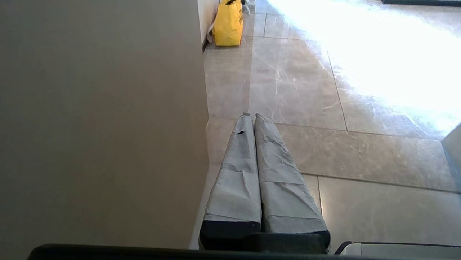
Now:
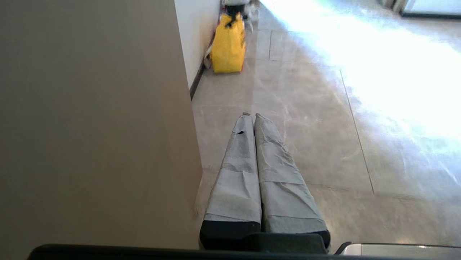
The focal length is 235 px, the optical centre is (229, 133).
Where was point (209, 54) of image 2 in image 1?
[212, 30]
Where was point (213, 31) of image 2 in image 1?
[215, 11]
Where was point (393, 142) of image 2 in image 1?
[365, 96]
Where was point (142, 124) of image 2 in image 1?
[184, 20]
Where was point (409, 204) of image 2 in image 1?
[374, 137]
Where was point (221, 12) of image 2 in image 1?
out of view
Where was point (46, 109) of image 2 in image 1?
out of view
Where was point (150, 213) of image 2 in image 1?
[185, 84]
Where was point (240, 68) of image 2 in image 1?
[238, 42]
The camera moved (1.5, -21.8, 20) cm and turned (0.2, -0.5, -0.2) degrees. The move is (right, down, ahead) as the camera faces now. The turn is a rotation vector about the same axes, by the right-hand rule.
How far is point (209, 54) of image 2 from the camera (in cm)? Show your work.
In image 1: (212, 30)
Lens distortion: small
Corrected for the turn = (212, 30) rotated by (-0.2, 0.5, 0.2) degrees = (214, 31)
Disparity in y = 31 - 54 = -23 px
Pixels from centre = 31 - 133 = -102 px
Depth = (focal length · move down - pixels from centre · move ahead) / disparity = (235 · (-21.8) - (-102) · 20) / (-23) = (-5123 - (-2040)) / (-23) = -3083 / (-23) = 134.0 cm
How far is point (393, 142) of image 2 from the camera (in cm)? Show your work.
In image 1: (365, 96)
Lens distortion: small
Corrected for the turn = (365, 96) rotated by (-0.2, 0.5, 0.2) degrees = (368, 97)
Disparity in y = 97 - 142 = -45 px
Pixels from centre = 97 - 133 = -36 px
Depth = (focal length · move down - pixels from centre · move ahead) / disparity = (235 · (-21.8) - (-36) · 20) / (-45) = (-5123 - (-720)) / (-45) = -4403 / (-45) = 97.8 cm
